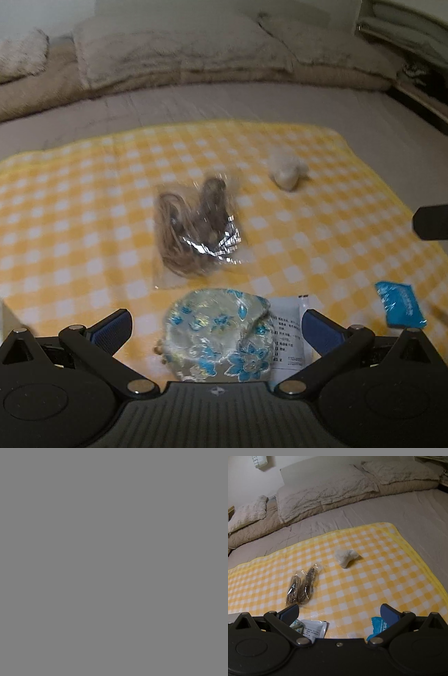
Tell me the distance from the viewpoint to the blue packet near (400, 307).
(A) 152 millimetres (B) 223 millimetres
B

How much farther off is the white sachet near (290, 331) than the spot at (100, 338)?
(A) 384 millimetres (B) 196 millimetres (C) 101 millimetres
C

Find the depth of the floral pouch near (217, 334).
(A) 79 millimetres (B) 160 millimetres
B

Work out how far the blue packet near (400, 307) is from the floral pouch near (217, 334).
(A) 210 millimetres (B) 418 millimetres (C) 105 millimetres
A

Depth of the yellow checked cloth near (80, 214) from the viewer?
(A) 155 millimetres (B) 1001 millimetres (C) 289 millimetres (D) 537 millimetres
C

